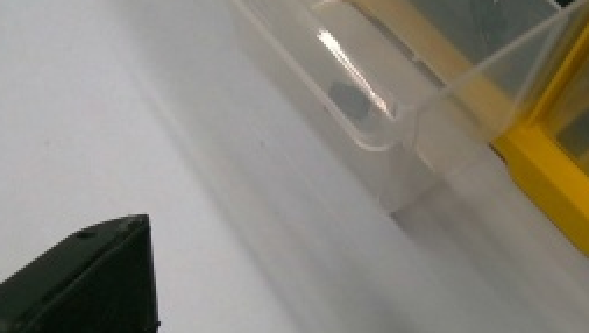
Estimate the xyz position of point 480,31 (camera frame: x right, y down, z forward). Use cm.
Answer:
(7.6, -5.5, 20.2)

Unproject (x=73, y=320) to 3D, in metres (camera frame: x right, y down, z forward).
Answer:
(-0.029, 0.020, 0.069)

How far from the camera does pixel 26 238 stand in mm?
239

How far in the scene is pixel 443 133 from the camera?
0.569 ft

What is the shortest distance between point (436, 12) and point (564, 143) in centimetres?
8.2

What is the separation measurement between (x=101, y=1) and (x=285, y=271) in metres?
0.194

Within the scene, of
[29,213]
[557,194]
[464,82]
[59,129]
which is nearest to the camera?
[464,82]

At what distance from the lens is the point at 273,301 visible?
0.713 ft

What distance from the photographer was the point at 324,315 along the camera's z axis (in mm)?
213

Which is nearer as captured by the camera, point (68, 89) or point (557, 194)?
point (557, 194)

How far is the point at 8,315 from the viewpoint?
0.062m

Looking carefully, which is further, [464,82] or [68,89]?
[68,89]

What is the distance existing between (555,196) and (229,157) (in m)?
0.154

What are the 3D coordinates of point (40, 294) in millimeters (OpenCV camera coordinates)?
(-31, 16, 66)

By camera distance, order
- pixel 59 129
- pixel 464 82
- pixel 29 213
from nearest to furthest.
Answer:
pixel 464 82, pixel 29 213, pixel 59 129

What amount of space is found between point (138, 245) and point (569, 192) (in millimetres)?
191

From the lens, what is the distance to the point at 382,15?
26.3 centimetres

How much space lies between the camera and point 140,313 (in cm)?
8.6

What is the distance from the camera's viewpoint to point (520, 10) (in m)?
0.172

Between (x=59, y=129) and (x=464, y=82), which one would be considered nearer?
(x=464, y=82)

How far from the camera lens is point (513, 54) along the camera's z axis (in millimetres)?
154

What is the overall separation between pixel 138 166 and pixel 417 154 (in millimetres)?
141

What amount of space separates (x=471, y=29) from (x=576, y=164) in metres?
0.077
